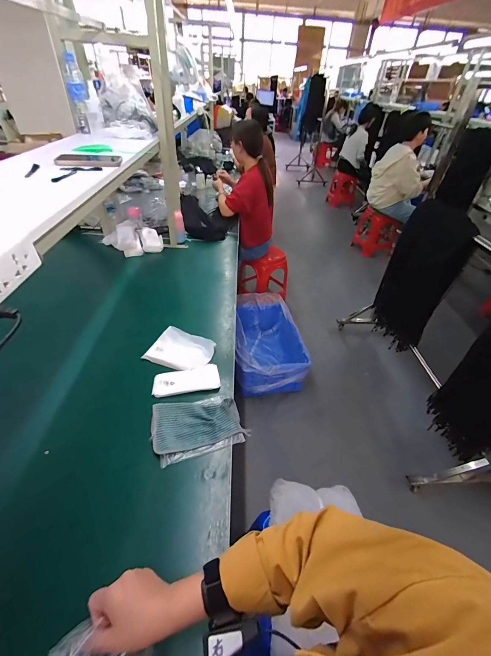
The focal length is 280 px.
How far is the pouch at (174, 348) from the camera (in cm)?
93.2
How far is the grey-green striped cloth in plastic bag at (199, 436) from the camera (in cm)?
73.4
